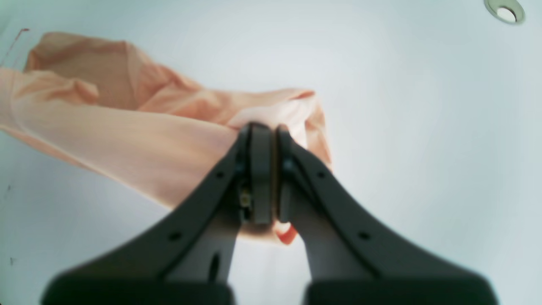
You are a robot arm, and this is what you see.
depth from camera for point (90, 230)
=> about 33.3 cm
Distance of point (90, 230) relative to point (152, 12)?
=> about 39.9 cm
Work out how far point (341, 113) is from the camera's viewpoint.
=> about 33.2 cm
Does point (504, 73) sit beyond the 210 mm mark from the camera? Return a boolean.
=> true
